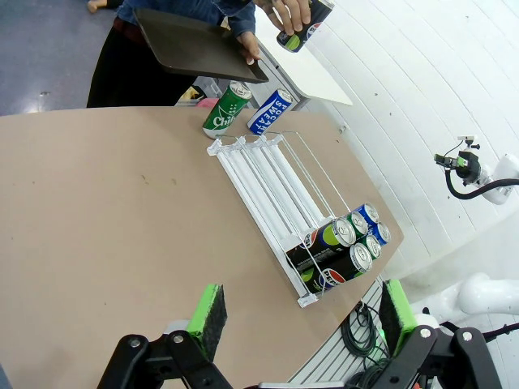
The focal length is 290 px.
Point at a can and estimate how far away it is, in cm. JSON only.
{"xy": [237, 96], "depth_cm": 55.4}
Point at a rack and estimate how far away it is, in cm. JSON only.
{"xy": [285, 202], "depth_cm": 67.1}
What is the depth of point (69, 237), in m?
0.351
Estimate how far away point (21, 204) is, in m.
0.320
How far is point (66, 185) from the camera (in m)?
0.381
